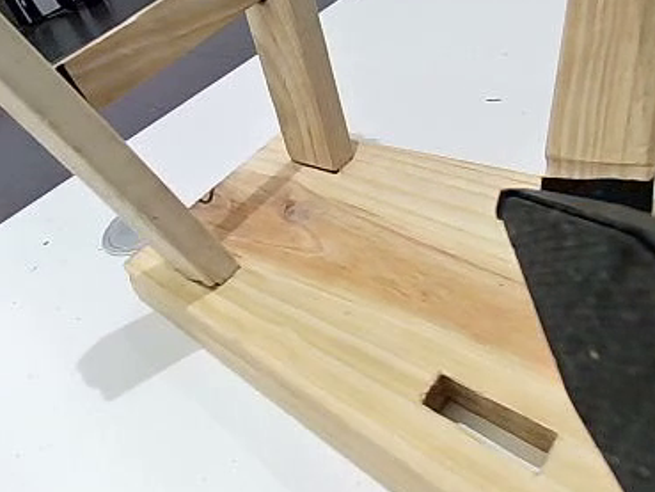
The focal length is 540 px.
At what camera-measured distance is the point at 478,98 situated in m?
0.386

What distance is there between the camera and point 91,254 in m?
0.380

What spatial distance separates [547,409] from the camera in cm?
17.9

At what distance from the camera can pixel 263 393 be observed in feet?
0.792

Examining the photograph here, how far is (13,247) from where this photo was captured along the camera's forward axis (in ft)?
1.403

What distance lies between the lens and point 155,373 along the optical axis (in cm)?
27.5

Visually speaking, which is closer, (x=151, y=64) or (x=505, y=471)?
(x=505, y=471)

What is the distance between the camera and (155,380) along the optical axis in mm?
271

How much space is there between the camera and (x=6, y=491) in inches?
9.65

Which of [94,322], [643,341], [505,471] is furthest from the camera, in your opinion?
[94,322]

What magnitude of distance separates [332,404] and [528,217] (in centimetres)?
12.8

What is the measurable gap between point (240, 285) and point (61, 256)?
0.210m

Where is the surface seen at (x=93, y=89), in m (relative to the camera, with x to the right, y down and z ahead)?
(-0.100, -0.066, 0.215)

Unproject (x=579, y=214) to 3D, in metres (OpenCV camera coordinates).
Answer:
(0.034, -0.005, 0.077)

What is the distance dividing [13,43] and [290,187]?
163 millimetres

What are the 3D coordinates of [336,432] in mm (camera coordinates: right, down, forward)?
(3, 67, 203)

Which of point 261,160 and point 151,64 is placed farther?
point 261,160

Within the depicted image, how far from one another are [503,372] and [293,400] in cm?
7.8

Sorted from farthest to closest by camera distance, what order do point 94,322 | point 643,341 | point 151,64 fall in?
point 94,322
point 151,64
point 643,341

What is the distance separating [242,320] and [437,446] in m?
0.098

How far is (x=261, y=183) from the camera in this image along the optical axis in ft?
1.036

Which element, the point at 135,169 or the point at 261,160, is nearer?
the point at 135,169

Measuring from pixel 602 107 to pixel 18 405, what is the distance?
0.307m
